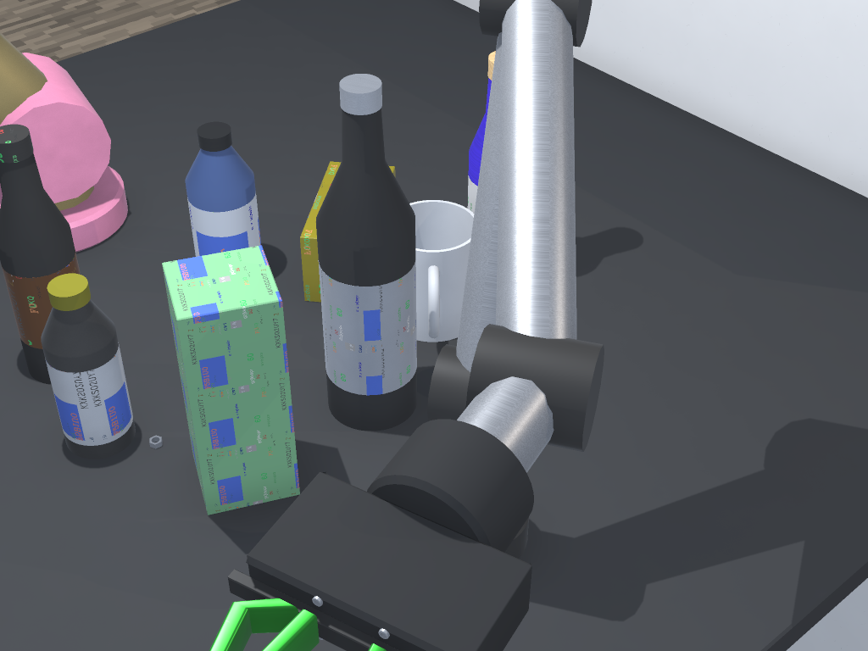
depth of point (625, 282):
122.2 centimeters.
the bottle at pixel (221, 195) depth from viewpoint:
113.1 centimeters.
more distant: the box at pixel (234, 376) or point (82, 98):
Point (82, 98).
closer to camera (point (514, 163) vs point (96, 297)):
Point (514, 163).
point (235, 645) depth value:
54.9 centimeters.
